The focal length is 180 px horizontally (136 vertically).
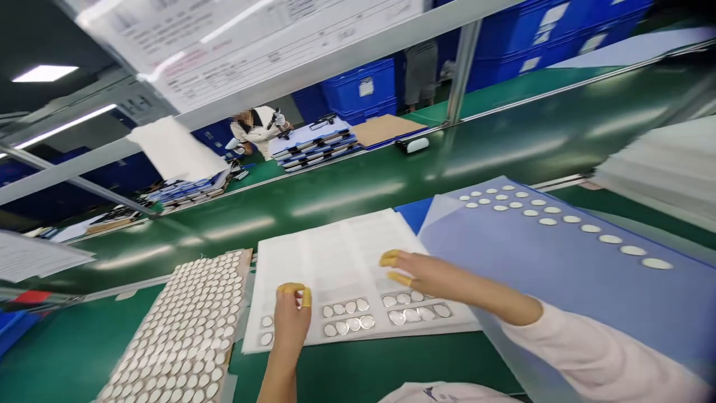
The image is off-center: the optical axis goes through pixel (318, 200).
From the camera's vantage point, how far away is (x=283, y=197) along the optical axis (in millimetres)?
1451

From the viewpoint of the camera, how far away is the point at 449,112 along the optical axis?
0.890 m

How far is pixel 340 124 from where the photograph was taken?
3.336 feet

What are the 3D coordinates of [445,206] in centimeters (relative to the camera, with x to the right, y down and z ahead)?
(37.3, 2.5, 51.5)

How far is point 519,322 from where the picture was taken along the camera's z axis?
20.3 centimetres

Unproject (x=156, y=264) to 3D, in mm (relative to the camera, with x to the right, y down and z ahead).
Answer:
(-1121, 586, 1218)

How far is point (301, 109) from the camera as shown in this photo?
12.061 ft

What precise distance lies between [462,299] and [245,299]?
1.832ft

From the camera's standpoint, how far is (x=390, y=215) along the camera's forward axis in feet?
1.826

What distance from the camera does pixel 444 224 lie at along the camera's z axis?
472 mm

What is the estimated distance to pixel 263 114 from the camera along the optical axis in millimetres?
1217

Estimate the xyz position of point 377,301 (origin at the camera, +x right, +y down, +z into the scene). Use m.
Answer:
(0.134, 0.300, 0.395)

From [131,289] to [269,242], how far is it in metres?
0.697

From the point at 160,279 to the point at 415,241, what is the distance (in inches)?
39.03

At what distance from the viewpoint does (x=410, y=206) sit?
0.601 meters

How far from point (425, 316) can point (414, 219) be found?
0.309 meters
